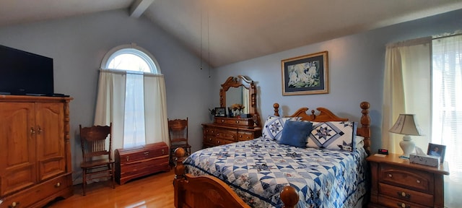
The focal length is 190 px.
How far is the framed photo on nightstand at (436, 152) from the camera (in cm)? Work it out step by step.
Edge pixels: (443, 145), (440, 163)
True span ~ 18.4 cm
Apparent span = sqrt((443 - 440)**2 + (163 - 145)**2) = 18 px
Distance from the camera = focal length * true span / apparent span = 190 * 18.4 / 18 = 194.2 cm
